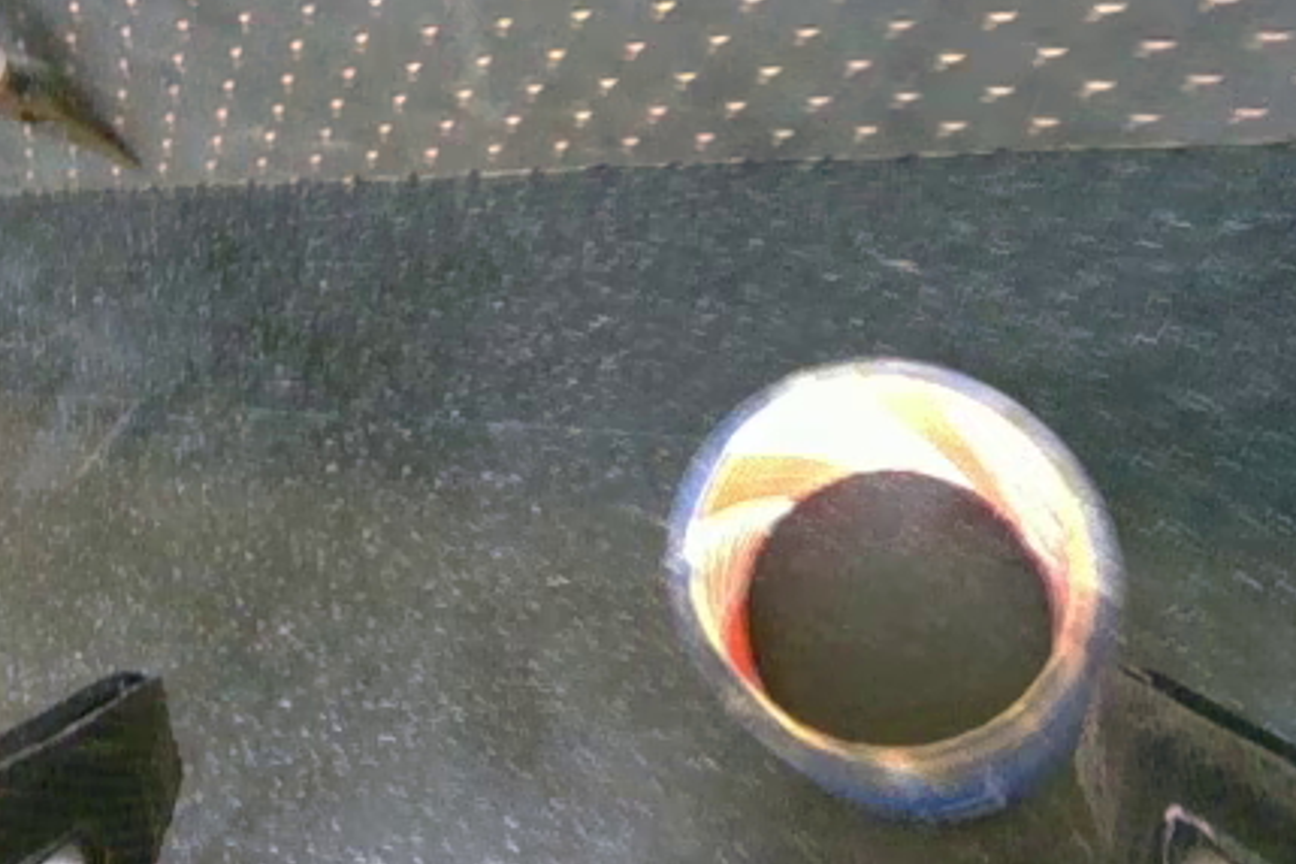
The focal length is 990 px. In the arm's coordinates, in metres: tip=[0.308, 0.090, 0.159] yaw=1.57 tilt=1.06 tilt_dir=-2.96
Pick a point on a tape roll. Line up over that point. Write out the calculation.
Tape roll: at (895, 756)
Spot straight below the gripper: (838, 851)
Gap right in the picture ≈ 0.018 m
Gap up in the picture ≈ 0.011 m
Picture right, in the arm's axes = (cos(yaw), sin(yaw)) = (cos(1.57), sin(1.57)) = (0.001, 1.000)
Picture up, in the arm's axes = (-sin(yaw), cos(yaw)) = (-1.000, 0.001)
Move = gap right * picture right + gap up * picture up = 0.018 * (0.001, 1.000) + 0.011 * (-1.000, 0.001) = (-0.011, 0.018) m
New position = tip + move = (0.308, 0.090) + (-0.011, 0.018) = (0.297, 0.108) m
Distance to move = sqrt((-0.011)^2 + 0.018^2) = 0.021 m
Lined up already (within 0.02 m)? 0.021 >= 0.02, so no
